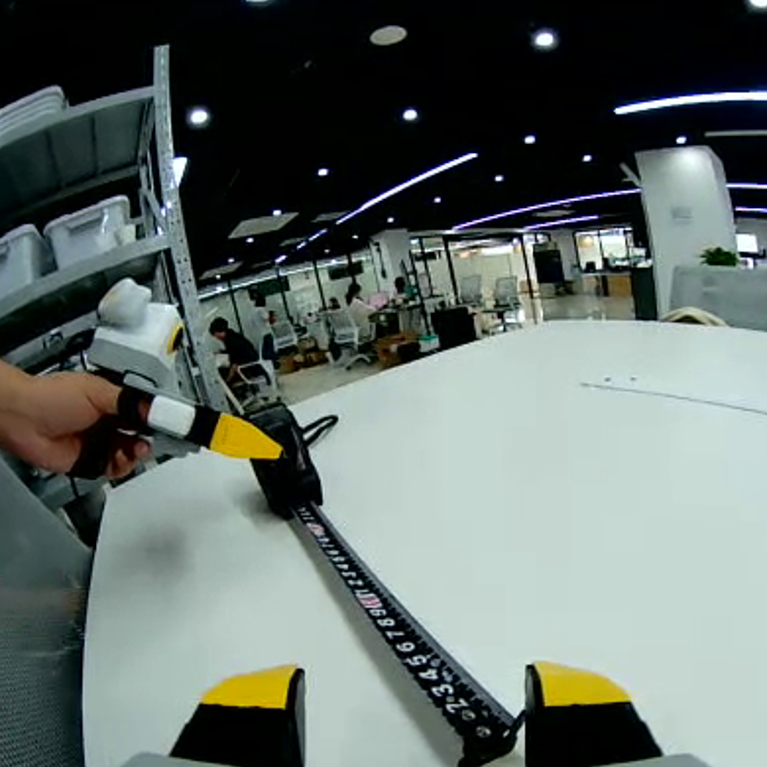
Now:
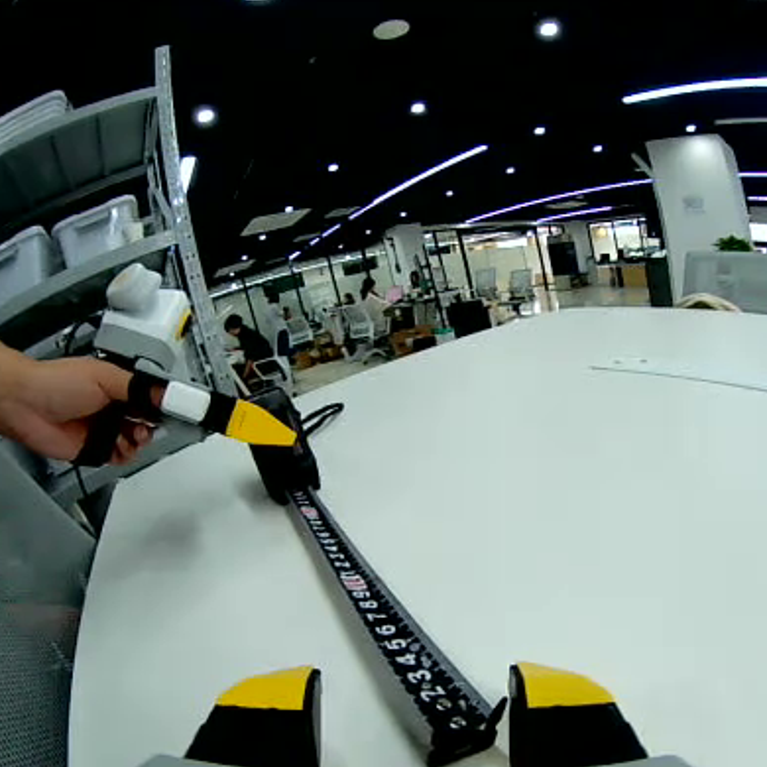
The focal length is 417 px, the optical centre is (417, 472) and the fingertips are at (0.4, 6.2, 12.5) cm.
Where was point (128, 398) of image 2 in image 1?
[118, 412]
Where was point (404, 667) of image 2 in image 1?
[427, 682]
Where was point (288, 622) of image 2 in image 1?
[298, 634]
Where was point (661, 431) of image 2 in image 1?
[653, 453]
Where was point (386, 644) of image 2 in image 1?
[408, 660]
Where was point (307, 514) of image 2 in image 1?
[314, 530]
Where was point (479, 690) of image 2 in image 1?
[499, 701]
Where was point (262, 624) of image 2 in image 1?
[275, 638]
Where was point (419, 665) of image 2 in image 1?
[442, 680]
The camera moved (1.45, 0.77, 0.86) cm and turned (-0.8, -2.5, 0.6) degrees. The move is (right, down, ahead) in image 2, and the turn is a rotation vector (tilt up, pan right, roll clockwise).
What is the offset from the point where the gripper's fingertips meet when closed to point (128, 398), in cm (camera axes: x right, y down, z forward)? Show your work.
Same point in image 1: (118, 412)
Lens distortion: too large to triangulate
Estimated depth ≈ 23.9 cm
Right of the camera ≈ -20.3 cm
Down from the camera ≈ -5.3 cm
Offset = (right, down, depth) - fingertips = (-20.3, -5.3, 23.9) - (0.4, 6.2, 12.5) = (-20.7, -11.5, 11.4) cm
Would the fingertips close on that exact spot? no
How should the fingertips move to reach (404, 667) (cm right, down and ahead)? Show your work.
Same point in image 1: (427, 682)
Lens distortion: too large to triangulate
Estimated depth ≈ 13.4 cm
Right of the camera ≈ -0.5 cm
Down from the camera ≈ 6.8 cm
Offset = (right, down, depth) - fingertips = (-0.5, 6.8, 13.4) - (0.4, 6.2, 12.5) = (-0.9, 0.6, 0.9) cm
Would the fingertips close on that exact spot? maybe
